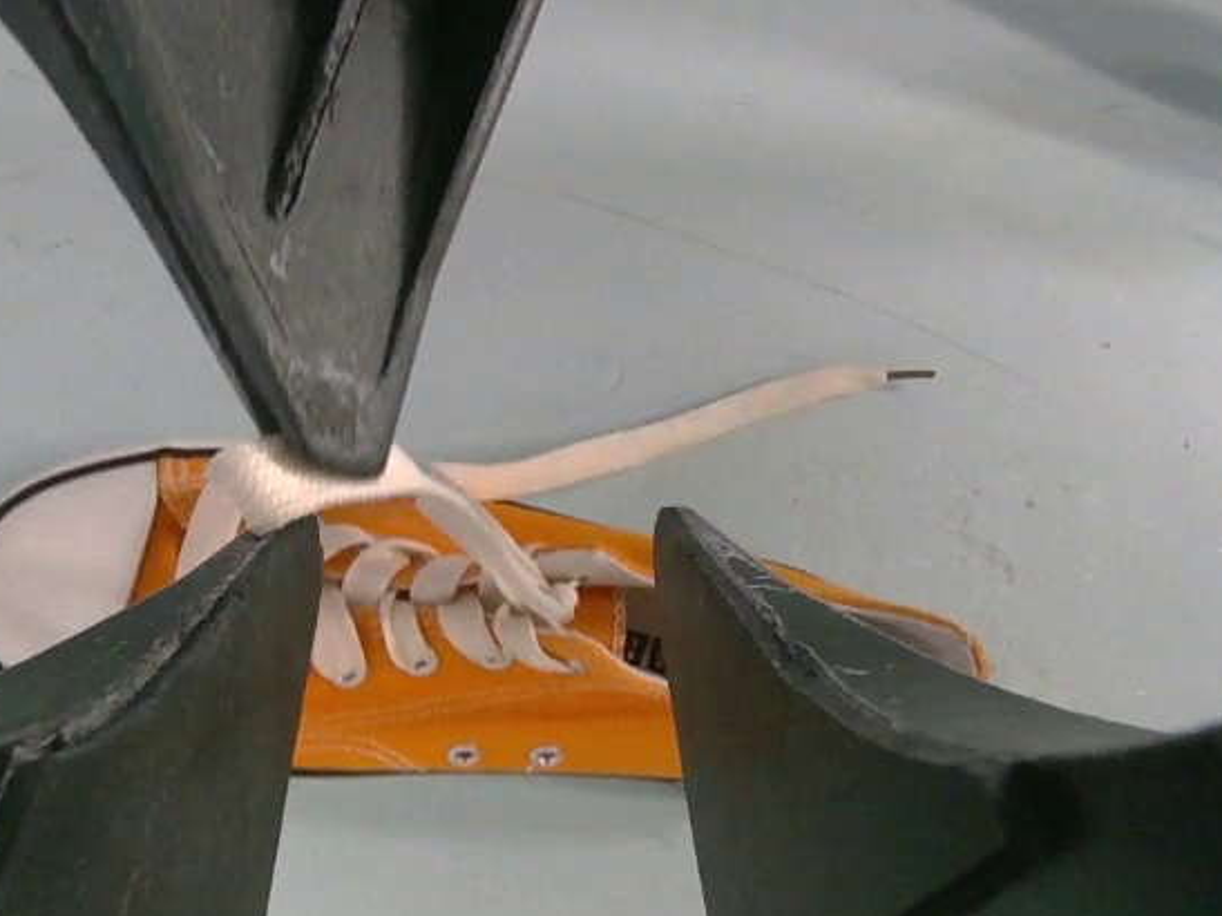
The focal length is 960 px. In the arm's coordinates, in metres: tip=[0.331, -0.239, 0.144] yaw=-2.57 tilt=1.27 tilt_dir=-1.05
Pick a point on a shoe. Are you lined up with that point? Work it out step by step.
Shoe: pixel (488, 633)
Where the gripper would land if it went straight down: (427, 611)
Gap right in the image ~ 0.013 m
Gap up in the image ~ -0.005 m
Image right, in the arm's axes = (cos(yaw), sin(yaw)) = (cos(-2.57), sin(-2.57)) = (-0.841, -0.541)
Image up, in the arm's axes = (-sin(yaw), cos(yaw)) = (0.541, -0.841)
Move = gap right * image right + gap up * image up = 0.013 * (-0.841, -0.541) + (-0.005) * (0.541, -0.841) = (-0.014, -0.003) m
Target = tip + move = (0.331, -0.239) + (-0.014, -0.003) = (0.317, -0.242) m
Distance to move = sqrt((-0.014)**2 + (-0.003)**2) = 0.014 m
Lined up (within 0.02 m)? 0.014 < 0.02, so yes
